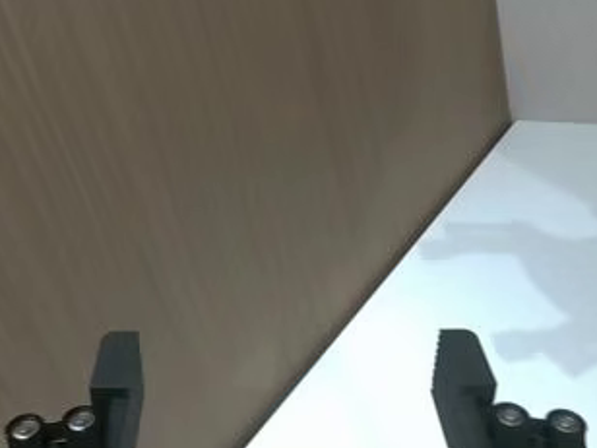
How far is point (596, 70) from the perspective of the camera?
70.7cm

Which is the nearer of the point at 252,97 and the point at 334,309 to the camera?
the point at 252,97

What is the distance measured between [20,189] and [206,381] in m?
0.178

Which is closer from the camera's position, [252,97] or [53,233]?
[53,233]

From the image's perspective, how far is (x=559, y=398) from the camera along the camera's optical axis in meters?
0.466

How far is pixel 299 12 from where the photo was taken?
1.570ft

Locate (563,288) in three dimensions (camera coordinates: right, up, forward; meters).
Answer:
(0.189, -0.045, 0.555)

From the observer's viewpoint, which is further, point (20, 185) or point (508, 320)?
point (508, 320)

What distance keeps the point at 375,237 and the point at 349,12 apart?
174 millimetres

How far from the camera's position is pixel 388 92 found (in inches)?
22.96

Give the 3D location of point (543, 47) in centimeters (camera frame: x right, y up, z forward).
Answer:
(22.8, 16.5, 71.8)

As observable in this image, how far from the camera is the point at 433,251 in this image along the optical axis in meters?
0.626

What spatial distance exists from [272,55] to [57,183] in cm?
17.1

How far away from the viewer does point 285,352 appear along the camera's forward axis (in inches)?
20.44

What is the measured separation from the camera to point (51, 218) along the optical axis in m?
0.349

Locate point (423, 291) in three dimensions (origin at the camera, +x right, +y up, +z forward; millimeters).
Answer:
(94, -51, 582)

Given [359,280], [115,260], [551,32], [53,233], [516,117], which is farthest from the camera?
[516,117]

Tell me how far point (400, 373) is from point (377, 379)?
0.62 inches

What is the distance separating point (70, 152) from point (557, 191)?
0.453m

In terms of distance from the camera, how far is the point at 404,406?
487 mm

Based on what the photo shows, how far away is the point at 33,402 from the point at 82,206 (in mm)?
95

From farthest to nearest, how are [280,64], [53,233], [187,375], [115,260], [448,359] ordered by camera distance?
[280,64] → [187,375] → [115,260] → [53,233] → [448,359]

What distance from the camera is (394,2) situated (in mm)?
571
